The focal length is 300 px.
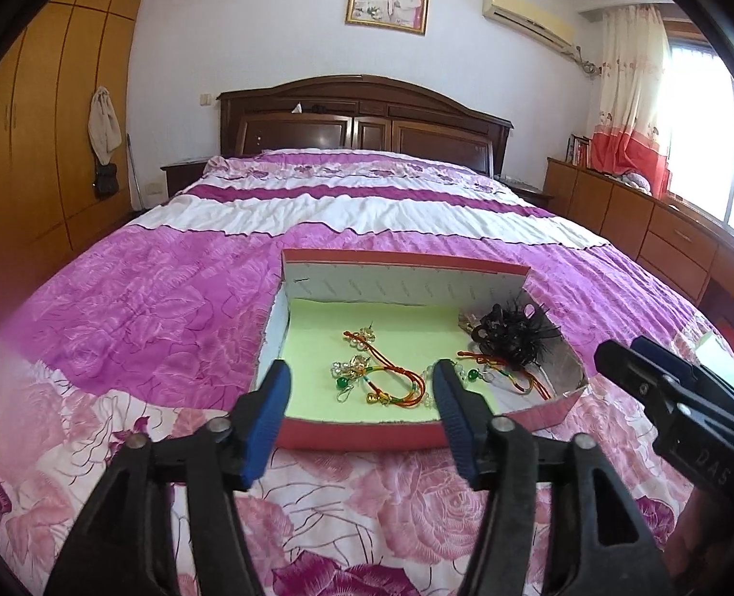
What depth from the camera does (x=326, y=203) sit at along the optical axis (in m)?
0.70

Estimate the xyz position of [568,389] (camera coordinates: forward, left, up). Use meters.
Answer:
(0.225, -0.193, -0.088)

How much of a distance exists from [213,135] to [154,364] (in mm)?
2024

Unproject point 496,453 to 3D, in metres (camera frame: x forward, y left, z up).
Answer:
(0.065, -0.034, -0.041)

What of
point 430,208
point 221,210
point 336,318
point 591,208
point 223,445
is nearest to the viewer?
point 223,445

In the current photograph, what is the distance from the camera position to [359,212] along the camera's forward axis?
0.66 metres

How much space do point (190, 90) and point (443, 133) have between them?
1799 millimetres

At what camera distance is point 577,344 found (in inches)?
12.13

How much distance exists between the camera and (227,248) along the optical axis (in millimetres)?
459

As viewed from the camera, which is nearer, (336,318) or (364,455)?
(364,455)

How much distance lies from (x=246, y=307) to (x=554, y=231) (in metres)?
0.93

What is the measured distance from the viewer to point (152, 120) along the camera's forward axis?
1.44 meters

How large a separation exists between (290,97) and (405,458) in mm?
2025

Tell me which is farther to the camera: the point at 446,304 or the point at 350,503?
the point at 446,304

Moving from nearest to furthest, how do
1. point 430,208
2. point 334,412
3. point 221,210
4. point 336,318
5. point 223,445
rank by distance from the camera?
1. point 223,445
2. point 334,412
3. point 336,318
4. point 221,210
5. point 430,208

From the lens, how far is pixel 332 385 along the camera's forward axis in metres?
0.25

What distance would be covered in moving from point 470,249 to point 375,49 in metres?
1.80

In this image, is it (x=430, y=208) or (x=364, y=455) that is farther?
(x=430, y=208)

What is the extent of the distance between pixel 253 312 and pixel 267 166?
3.842 ft

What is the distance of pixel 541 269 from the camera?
1.650ft

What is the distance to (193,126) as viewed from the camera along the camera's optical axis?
5.091ft

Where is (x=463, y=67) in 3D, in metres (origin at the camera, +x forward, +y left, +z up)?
(1.533, -0.698, 1.628)

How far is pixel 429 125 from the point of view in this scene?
1695 millimetres
